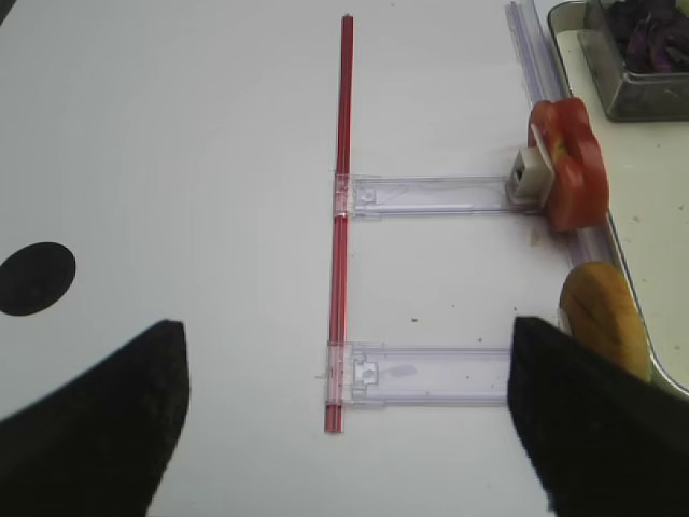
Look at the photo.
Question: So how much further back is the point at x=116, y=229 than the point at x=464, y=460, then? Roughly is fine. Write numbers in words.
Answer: One hundred two millimetres

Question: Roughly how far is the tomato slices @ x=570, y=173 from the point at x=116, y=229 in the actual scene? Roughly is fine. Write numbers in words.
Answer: Three hundred twenty-five millimetres

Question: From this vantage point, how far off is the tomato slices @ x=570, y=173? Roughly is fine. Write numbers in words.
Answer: Three hundred thirty-three millimetres

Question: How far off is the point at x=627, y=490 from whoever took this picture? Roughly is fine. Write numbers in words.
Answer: Seventy-five millimetres

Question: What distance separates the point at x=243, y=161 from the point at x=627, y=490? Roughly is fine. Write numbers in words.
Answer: Three hundred ninety-four millimetres

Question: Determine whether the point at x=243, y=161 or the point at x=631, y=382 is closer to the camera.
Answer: The point at x=631, y=382

